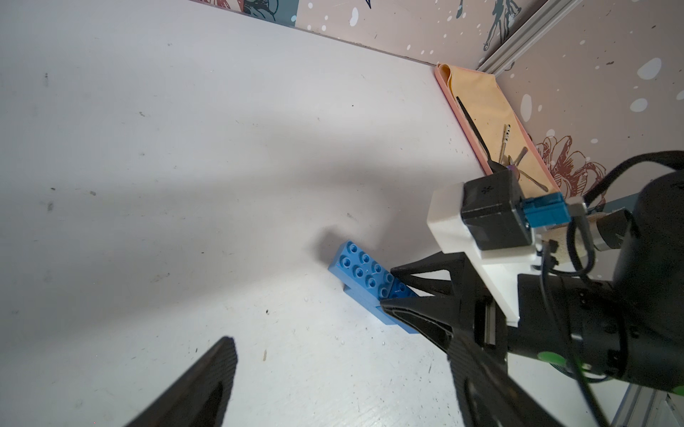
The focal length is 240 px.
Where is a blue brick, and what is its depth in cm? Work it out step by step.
Position in the image: (371, 285)
Endpoints: (364, 307), (391, 274)
Apparent size = √((391 − 364)² + (307 − 274)²) = 43 px
Real size ≈ 4.6 cm
Depth = focal length × real size / apparent size = 240 × 4.6 / 43 = 25.7 cm
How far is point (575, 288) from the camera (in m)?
0.16
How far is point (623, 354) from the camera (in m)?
0.13
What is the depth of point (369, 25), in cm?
48.7
